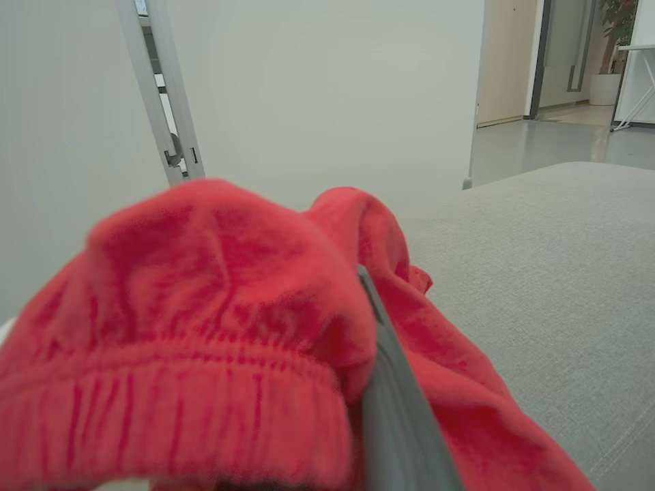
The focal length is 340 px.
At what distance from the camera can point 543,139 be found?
2.591 metres

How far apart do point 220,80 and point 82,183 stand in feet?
1.181

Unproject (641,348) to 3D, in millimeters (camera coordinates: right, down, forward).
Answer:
(302, 100, 313)

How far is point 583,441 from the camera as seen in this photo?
247 mm

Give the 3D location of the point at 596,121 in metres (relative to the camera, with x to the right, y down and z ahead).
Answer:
(2.445, -1.127, 2.973)

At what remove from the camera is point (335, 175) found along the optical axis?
3.118ft

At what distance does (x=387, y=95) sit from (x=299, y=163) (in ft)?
1.063

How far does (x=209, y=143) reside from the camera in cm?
76.2

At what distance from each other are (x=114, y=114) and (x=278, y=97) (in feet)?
1.151

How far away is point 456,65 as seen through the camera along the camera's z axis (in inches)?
40.07

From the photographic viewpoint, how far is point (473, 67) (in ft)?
3.453

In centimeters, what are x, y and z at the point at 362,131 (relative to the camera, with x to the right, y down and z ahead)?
(9.9, -32.1, 94.4)

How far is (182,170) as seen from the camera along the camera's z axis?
2.481 feet

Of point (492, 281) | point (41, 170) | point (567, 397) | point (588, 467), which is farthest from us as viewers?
point (41, 170)

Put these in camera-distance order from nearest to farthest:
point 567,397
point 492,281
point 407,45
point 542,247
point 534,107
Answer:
point 567,397
point 492,281
point 542,247
point 407,45
point 534,107

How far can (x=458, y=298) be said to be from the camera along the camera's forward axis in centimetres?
38.5

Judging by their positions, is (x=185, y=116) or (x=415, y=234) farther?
(x=185, y=116)

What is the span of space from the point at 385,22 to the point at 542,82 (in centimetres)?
338.0

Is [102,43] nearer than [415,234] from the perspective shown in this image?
No

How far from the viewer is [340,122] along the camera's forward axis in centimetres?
90.0

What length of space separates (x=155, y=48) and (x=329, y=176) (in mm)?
495

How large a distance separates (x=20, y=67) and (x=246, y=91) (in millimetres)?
409

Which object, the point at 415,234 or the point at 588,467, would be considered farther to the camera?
the point at 415,234
